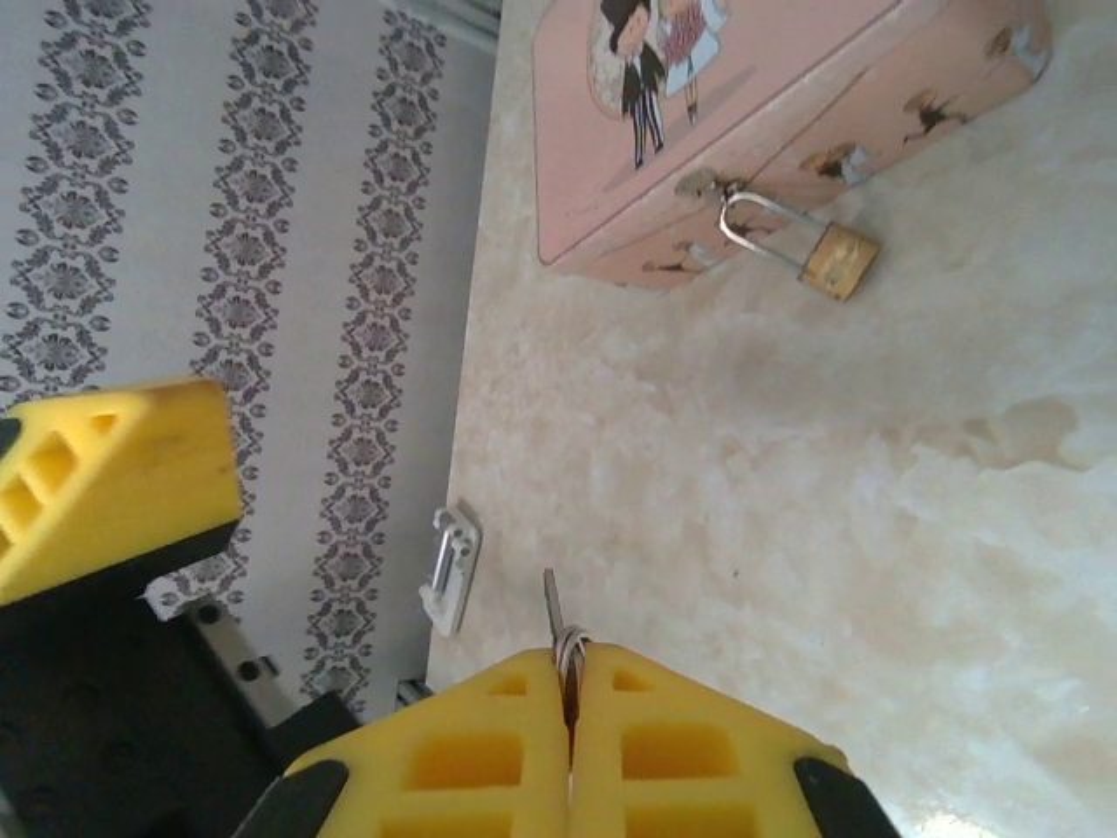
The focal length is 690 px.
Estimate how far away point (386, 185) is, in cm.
71.2
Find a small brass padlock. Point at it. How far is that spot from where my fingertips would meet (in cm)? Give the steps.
Where the fingertips would meet: pixel (563, 685), depth ≈ 9.3 cm
Small brass padlock: pixel (840, 261), depth ≈ 31.3 cm
Ahead = object depth - fingertip depth = 31.3 - 9.3 = 22.0 cm
Right of the fingertips ≈ 12.8 cm
Down from the fingertips ≈ -11.1 cm
Total distance = sqrt(ahead^2 + right^2 + down^2) = sqrt(22.0^2 + 12.8^2 + (-11.1)^2) = 27.8 cm
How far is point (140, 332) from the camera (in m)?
0.599
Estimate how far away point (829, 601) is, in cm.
31.9
